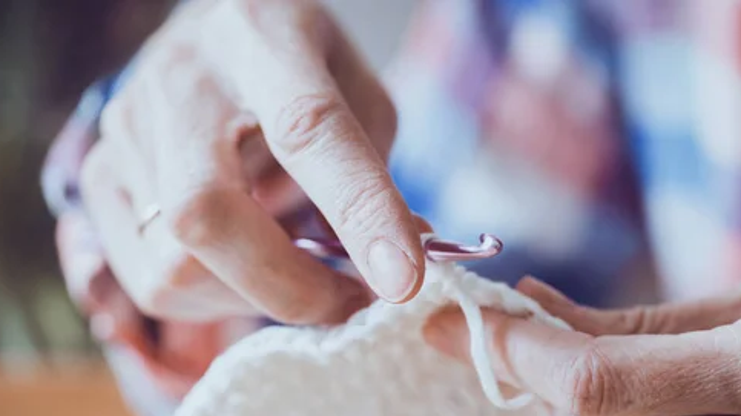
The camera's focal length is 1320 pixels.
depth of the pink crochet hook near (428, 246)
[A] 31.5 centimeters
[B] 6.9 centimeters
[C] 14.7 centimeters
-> A
